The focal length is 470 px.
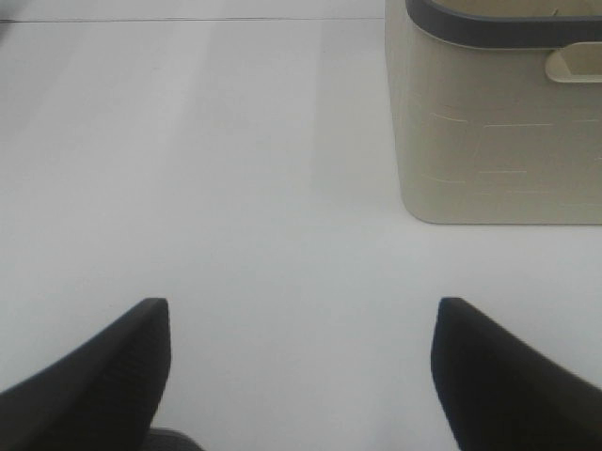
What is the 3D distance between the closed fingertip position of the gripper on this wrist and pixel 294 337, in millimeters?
276

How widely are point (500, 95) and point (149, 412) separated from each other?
296mm

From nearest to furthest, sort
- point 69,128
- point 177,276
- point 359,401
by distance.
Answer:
1. point 359,401
2. point 177,276
3. point 69,128

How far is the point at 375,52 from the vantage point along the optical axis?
2.108 feet

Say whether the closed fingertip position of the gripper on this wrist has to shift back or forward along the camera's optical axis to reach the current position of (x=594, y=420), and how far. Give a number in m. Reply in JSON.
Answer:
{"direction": "back", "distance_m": 0.052}

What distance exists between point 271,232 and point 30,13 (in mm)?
595

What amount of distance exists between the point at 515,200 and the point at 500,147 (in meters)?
0.076

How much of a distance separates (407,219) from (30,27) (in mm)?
645

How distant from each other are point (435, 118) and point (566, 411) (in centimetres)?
30.0

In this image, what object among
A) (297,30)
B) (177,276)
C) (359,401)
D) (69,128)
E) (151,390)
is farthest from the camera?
(297,30)

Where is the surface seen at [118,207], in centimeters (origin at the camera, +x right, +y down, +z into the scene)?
(-18.8, -0.2, 48.6)

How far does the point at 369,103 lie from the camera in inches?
22.58

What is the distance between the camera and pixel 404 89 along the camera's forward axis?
0.383m

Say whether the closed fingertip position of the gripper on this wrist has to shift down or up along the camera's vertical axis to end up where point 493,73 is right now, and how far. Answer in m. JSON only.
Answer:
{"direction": "up", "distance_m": 0.118}

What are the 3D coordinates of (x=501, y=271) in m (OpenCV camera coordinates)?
(0.176, 0.054, 0.417)

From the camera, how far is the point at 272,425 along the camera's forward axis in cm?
34.4

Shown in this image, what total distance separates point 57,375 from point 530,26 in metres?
0.290

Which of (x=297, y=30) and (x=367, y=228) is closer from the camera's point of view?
(x=367, y=228)

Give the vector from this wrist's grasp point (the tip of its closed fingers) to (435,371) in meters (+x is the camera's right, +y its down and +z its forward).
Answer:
(0.033, 0.010, -0.001)

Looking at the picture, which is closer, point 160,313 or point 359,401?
point 160,313

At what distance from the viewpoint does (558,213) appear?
0.426 metres

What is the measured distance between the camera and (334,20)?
0.702 meters

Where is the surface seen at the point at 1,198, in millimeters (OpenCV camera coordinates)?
(-316, -11, 500)

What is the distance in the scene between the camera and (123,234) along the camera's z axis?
46.3 centimetres

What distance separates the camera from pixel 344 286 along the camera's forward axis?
41.4 centimetres

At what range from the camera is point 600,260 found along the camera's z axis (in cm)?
41.7
